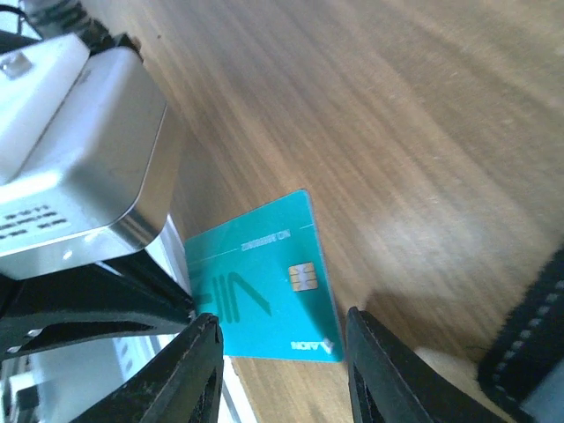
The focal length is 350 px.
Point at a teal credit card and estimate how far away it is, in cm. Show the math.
Pixel: (257, 269)
Edges: (244, 215), (277, 357)
Size in pixels = √((277 - 244)² + (357 - 215)²) = 146 px
Physical size ≈ 5.3 cm
Depth = focal length · physical size / size in pixels = 350 · 5.3 / 146 = 12.7 cm
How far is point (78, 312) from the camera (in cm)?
10.6
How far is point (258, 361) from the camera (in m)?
0.13
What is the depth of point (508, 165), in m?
0.07
